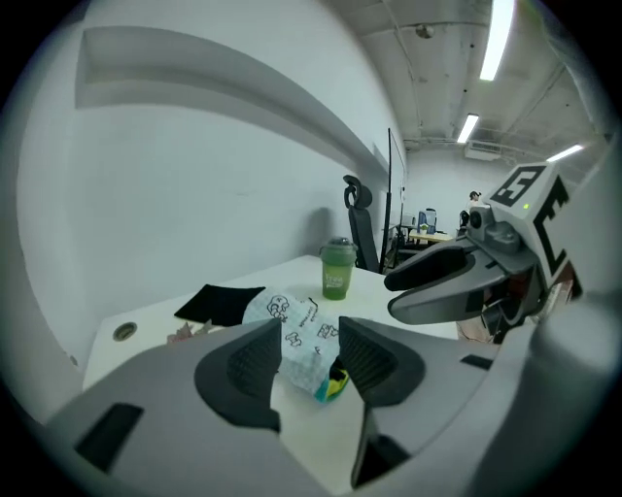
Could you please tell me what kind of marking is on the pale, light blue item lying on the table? It has dark, line-drawn doodles on it.
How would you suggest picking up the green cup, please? Grip its sides gently, keeping it upright.
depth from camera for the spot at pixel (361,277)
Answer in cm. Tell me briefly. Its depth is about 48.9cm.
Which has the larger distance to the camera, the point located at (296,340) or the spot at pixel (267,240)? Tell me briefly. It's the spot at pixel (267,240).
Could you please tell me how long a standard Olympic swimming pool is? A standard Olympic swimming pool is 50 metres long.
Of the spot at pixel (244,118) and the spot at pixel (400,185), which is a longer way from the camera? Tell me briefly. The spot at pixel (400,185) is the farther one.
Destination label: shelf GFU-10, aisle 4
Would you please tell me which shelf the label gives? The label gives shelf GFU-10.
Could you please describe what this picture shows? A wide-angle view past dark gripper fingers shows a white table with a green cup, a pale cloth-like item with drawings and a flat black item, with another gripper to the right and an office-like room behind.
